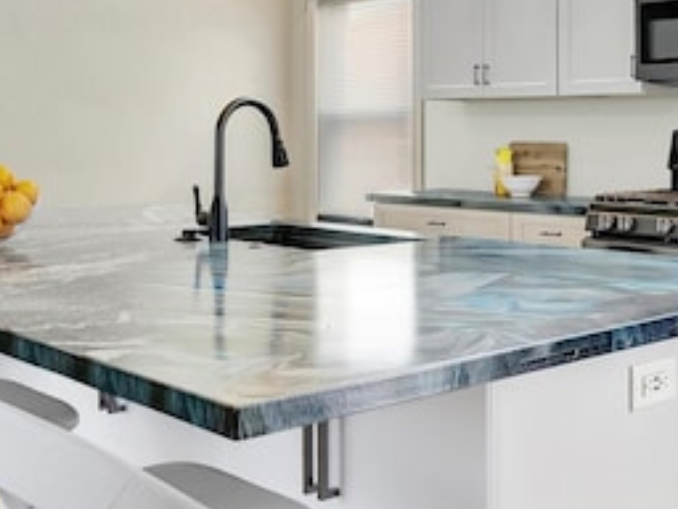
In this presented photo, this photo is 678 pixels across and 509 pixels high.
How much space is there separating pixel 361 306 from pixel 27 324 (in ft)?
1.69

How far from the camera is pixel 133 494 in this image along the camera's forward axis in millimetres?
1285

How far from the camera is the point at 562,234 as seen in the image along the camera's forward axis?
4453 millimetres

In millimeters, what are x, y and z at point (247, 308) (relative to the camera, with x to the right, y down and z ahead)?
(-147, 86, 1891)

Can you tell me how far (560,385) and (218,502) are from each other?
1.73ft

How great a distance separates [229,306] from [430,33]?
3.52 meters

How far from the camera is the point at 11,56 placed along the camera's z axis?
559 centimetres

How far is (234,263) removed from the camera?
98.8 inches

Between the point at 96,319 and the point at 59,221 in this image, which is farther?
the point at 59,221

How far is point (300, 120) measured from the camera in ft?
21.6

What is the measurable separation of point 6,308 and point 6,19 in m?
3.95

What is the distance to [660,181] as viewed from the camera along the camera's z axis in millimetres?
4614

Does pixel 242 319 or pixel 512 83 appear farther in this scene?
pixel 512 83

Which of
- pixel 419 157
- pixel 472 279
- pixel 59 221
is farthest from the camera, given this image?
pixel 419 157

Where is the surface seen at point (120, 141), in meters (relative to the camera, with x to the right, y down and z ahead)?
(-1.12, -0.59, 5.97)

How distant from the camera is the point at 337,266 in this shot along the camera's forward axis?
2398 mm

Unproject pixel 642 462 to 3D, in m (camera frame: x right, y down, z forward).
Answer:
(0.47, 0.32, 1.76)

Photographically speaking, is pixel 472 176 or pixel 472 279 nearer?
pixel 472 279

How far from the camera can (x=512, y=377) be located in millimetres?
1546

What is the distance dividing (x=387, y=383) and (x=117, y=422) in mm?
1237

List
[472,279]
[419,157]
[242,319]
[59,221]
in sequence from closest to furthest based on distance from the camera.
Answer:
[242,319]
[472,279]
[59,221]
[419,157]

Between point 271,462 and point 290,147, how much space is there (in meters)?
4.70

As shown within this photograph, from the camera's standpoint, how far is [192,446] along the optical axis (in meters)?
2.27
